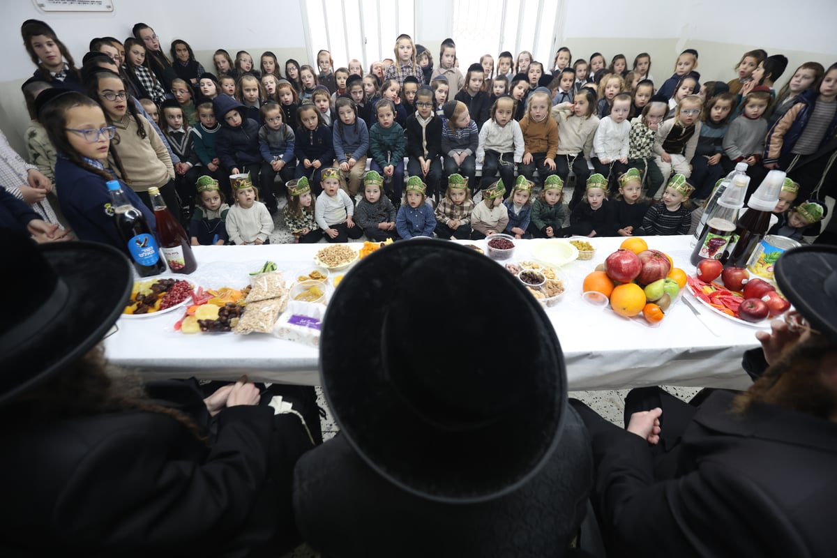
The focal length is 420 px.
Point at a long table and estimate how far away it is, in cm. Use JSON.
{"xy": [572, 321], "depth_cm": 112.1}
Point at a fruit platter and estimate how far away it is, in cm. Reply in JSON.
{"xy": [637, 282], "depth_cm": 115.1}
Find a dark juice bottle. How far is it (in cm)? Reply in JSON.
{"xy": [756, 218], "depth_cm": 121.1}
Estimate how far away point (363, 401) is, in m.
0.60
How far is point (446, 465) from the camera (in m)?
0.59
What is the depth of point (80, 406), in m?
0.67
